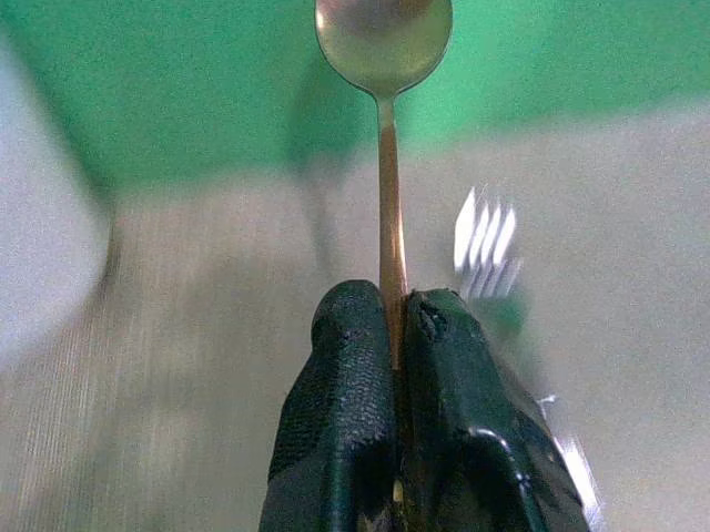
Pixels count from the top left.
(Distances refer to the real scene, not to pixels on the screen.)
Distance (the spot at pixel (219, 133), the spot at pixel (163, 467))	14 centimeters
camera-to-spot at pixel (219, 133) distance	21 centimeters
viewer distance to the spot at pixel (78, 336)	19 centimeters
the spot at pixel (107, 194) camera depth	21 centimeters
